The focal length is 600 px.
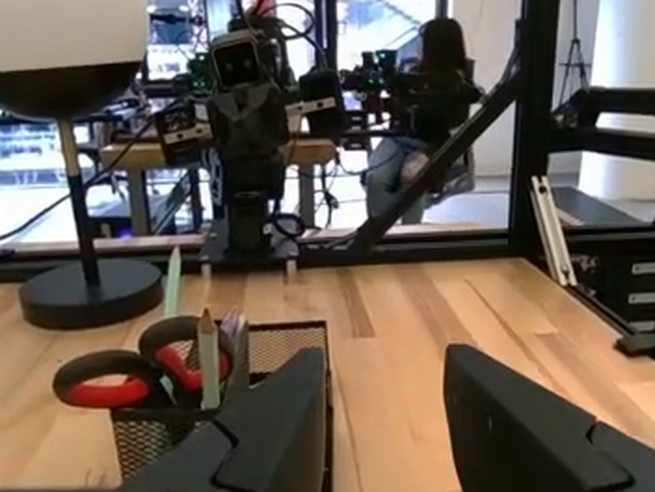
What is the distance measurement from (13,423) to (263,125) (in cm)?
33.7

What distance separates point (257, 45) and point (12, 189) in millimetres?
4015

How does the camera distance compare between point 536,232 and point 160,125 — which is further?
point 536,232

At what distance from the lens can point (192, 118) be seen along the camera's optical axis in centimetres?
61.7

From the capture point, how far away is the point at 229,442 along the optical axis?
6.9 cm

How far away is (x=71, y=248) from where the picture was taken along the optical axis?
0.823 meters

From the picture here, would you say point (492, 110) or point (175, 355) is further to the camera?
point (492, 110)

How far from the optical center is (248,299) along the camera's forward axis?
27.31 inches

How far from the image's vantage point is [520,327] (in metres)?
0.602

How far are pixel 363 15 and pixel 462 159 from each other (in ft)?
11.485

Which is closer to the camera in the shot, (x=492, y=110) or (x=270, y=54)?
(x=270, y=54)

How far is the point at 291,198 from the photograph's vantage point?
104.1 centimetres

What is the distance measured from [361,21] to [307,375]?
4.218m

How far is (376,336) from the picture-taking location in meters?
0.591

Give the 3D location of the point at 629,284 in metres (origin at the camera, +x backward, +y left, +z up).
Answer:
(-0.843, -0.427, -0.054)

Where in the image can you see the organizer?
(157, 440)

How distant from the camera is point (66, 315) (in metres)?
0.618

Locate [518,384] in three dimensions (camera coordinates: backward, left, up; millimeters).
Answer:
(-85, -27, -20)
